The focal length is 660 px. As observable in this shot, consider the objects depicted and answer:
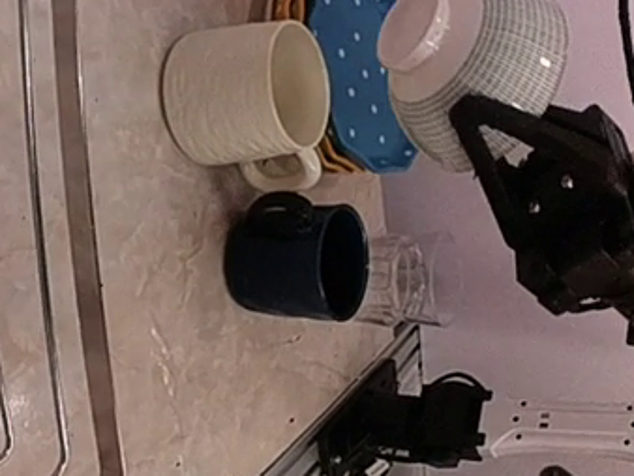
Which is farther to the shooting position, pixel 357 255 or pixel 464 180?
pixel 464 180

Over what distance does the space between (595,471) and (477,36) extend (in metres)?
0.764

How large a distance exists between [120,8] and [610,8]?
1.882 ft

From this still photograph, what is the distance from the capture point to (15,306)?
0.332m

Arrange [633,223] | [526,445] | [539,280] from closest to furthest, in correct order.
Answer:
[633,223], [539,280], [526,445]

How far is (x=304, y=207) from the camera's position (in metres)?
0.473

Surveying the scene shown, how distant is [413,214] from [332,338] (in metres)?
0.262

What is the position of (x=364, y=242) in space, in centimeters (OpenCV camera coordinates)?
(3.9, 0.4, 53.9)

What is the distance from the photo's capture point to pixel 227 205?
0.514 metres

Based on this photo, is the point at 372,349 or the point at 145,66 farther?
the point at 372,349

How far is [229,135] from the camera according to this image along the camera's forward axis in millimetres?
434

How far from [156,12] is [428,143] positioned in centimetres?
23.1

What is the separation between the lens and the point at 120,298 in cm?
40.6

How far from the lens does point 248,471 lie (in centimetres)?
53.9

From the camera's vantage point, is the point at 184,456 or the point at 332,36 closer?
the point at 184,456

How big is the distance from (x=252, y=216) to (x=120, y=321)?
139 millimetres

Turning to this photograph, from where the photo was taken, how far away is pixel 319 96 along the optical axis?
479 mm

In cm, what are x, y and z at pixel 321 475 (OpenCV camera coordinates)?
(0.9, 24.4, 65.5)

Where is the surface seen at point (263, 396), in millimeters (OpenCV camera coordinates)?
(-44, 137, 561)

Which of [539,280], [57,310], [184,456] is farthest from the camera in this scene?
[184,456]

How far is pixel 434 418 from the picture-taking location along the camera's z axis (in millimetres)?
677

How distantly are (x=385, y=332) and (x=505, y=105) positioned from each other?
55.0cm

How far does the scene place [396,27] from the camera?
31.6 cm
